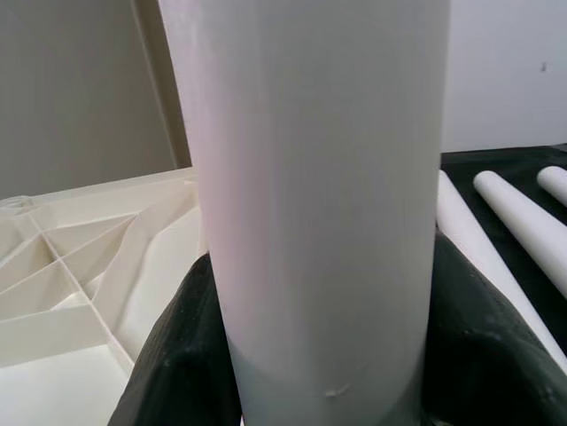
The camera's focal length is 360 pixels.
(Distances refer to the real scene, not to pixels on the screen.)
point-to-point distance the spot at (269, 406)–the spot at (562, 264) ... 281 millimetres
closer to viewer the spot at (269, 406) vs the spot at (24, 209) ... The spot at (269, 406)
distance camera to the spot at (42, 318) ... 208 millimetres
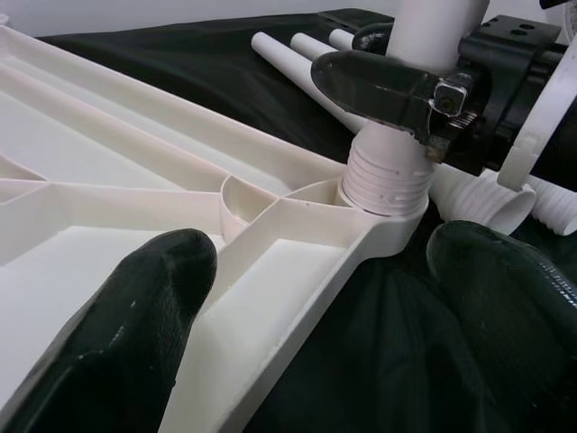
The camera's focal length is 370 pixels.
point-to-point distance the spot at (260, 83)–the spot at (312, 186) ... 234 millimetres
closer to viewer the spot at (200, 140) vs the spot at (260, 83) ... The spot at (200, 140)
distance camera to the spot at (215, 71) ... 406 millimetres
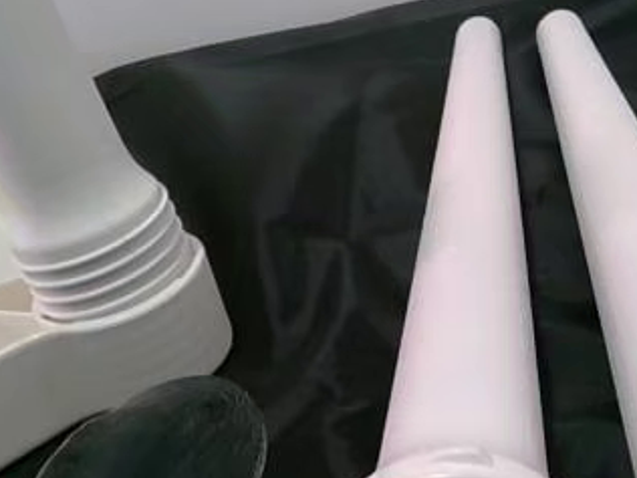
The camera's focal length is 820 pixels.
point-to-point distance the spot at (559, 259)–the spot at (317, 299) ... 72 millimetres
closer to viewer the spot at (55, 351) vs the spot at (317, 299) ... The spot at (55, 351)
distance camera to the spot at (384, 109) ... 363 millimetres
